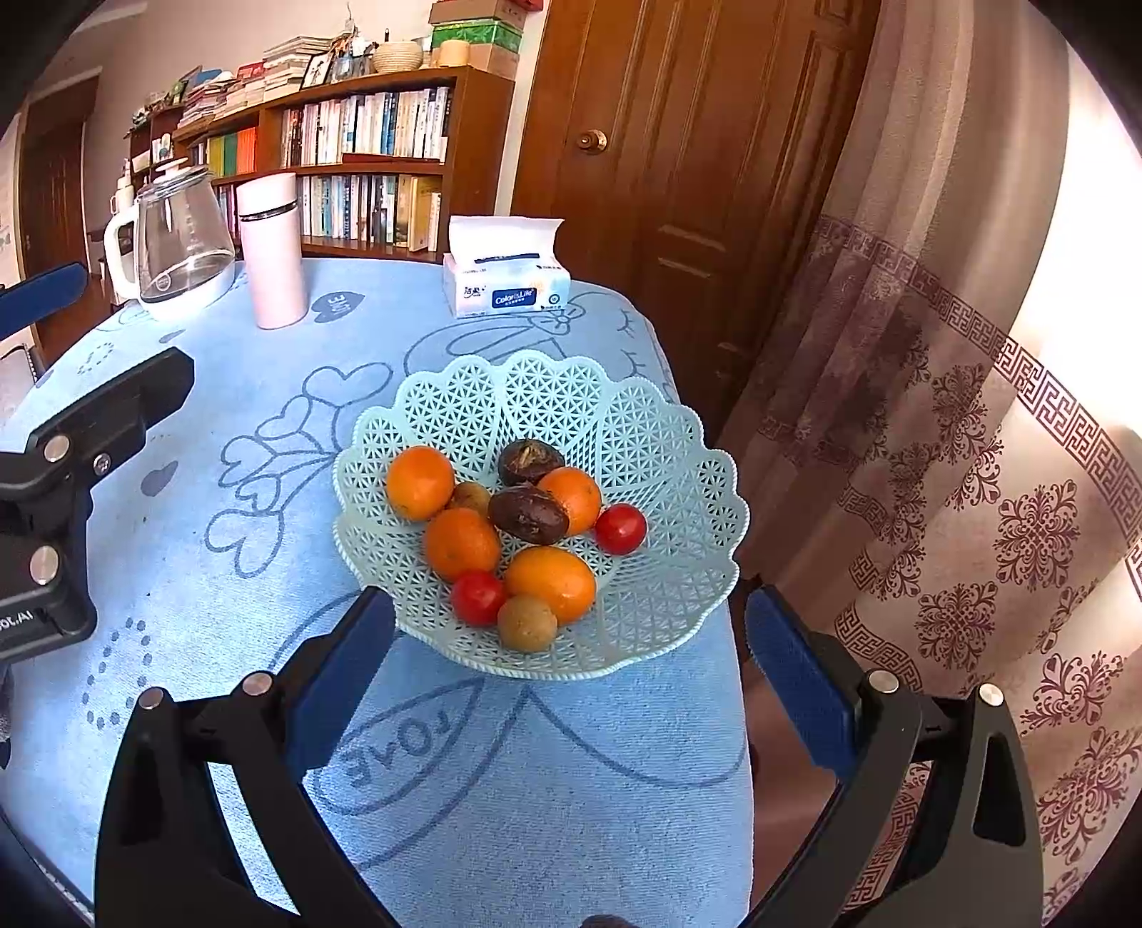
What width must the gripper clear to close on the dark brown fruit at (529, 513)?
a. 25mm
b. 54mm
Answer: a
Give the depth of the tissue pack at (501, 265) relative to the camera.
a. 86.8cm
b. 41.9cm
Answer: b
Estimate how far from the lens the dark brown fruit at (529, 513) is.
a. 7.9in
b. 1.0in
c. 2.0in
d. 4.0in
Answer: a
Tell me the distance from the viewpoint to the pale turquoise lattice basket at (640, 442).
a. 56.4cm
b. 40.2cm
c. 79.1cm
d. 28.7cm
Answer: d
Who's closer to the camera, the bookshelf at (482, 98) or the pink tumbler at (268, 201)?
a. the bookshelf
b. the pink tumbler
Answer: b
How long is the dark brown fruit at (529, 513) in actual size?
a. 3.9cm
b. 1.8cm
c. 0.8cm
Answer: a
